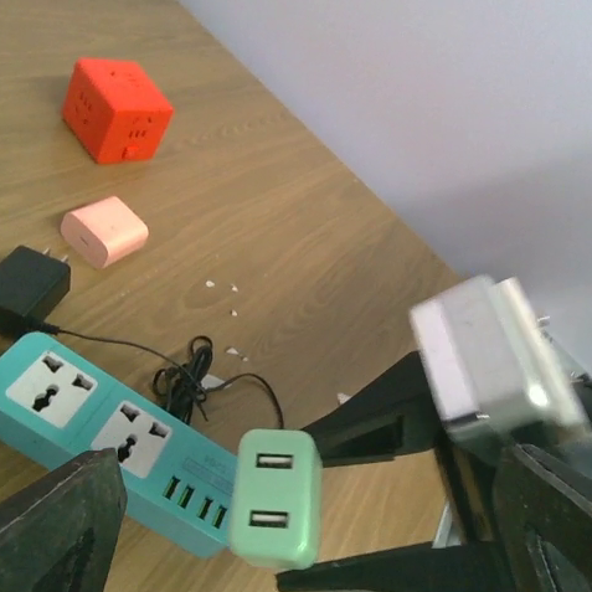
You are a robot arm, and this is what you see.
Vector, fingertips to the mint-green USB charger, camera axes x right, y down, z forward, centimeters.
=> (-1.0, 3.2, 5.8)
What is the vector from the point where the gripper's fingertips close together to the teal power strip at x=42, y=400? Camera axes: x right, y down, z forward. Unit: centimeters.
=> (-13.8, 1.7, 15.9)
